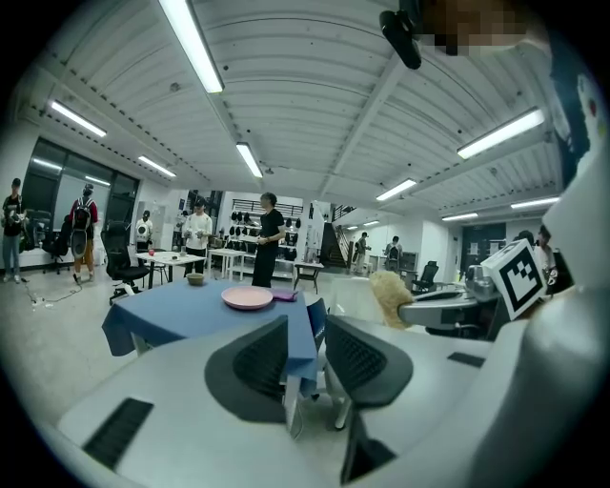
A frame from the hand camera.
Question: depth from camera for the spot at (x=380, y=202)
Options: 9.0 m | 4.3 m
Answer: 4.3 m

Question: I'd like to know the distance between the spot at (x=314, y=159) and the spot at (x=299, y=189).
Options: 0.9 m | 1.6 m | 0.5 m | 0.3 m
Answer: 1.6 m

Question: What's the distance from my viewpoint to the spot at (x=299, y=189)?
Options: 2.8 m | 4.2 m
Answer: 4.2 m

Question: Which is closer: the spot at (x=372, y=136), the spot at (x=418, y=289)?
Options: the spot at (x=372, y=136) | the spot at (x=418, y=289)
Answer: the spot at (x=372, y=136)

